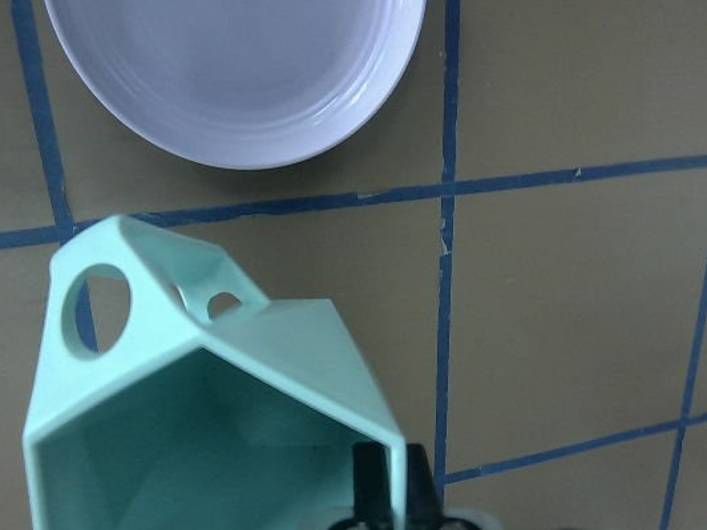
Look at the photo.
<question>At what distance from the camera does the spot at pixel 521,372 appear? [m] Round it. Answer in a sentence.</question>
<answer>From the lens, the spot at pixel 521,372 is about 0.49 m away.</answer>
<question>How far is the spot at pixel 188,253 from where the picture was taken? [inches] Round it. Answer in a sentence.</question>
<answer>The distance between the lens and the spot at pixel 188,253 is 8 in.</answer>
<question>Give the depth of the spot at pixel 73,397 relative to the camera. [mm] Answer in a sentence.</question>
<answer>The spot at pixel 73,397 lies at roughly 129 mm from the camera.</answer>
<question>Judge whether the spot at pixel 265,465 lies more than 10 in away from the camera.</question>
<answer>nope</answer>
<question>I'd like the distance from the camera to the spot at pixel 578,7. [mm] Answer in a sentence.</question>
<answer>In this image, the depth of the spot at pixel 578,7 is roughly 405 mm.</answer>
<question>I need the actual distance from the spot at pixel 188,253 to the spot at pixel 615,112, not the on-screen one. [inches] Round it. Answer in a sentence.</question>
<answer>As the crow flies, the spot at pixel 188,253 to the spot at pixel 615,112 is 14 in.</answer>
